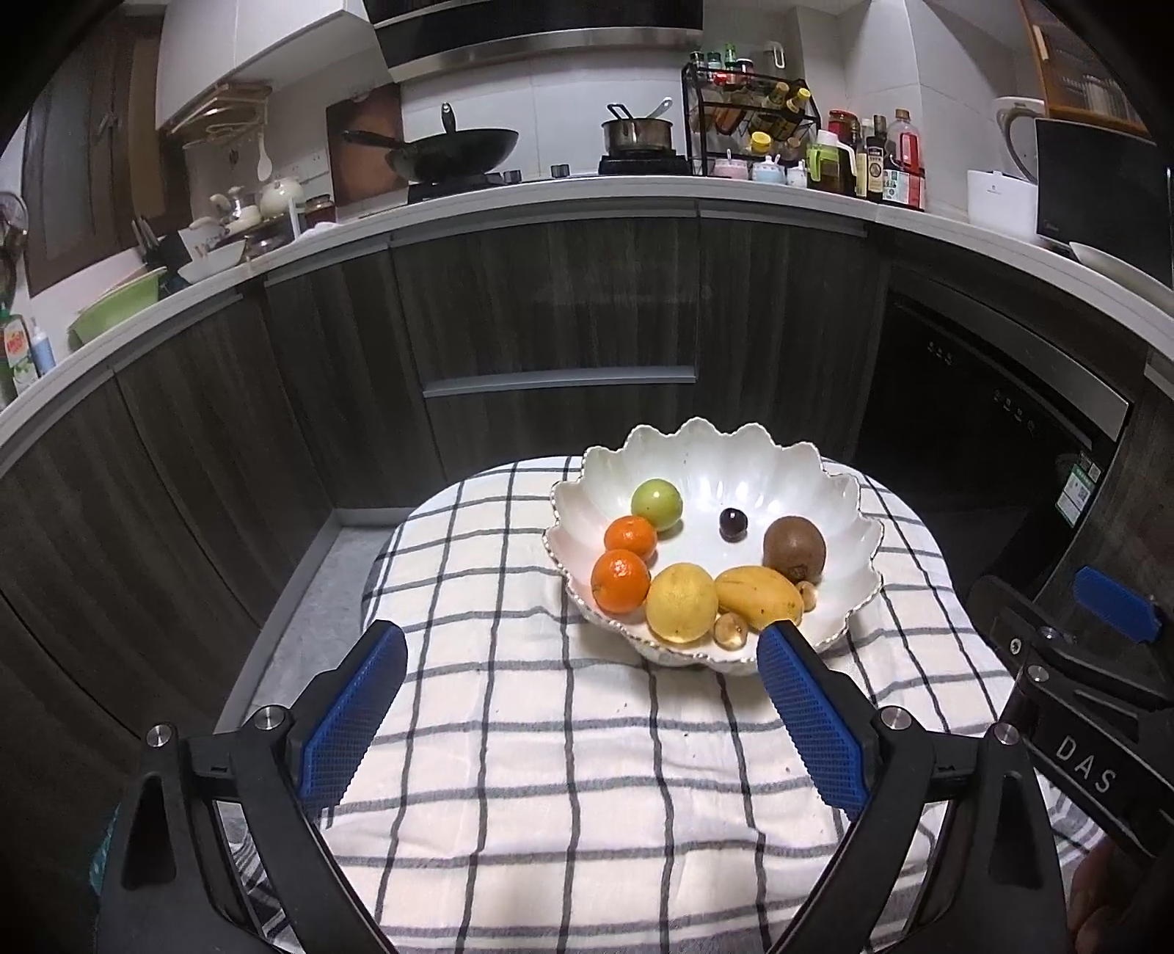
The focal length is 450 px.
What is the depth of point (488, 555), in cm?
43.5
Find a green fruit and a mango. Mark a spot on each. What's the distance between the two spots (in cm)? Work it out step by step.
Green fruit: pixel (656, 501), depth ≈ 40.6 cm
Mango: pixel (757, 599), depth ≈ 32.0 cm
Gap in the image plane ≈ 9.9 cm
Depth gap = 40.6 − 32.0 = 8.6 cm
Distance = √(gap in the image plane² + depth gap²) = √(9.9² + 8.6²) = 13.1 cm
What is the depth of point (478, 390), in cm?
93.9
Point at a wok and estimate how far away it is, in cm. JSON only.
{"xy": [447, 153], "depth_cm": 75.8}
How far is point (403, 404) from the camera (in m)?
0.97
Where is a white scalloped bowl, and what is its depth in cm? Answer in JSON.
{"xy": [734, 456], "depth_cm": 46.1}
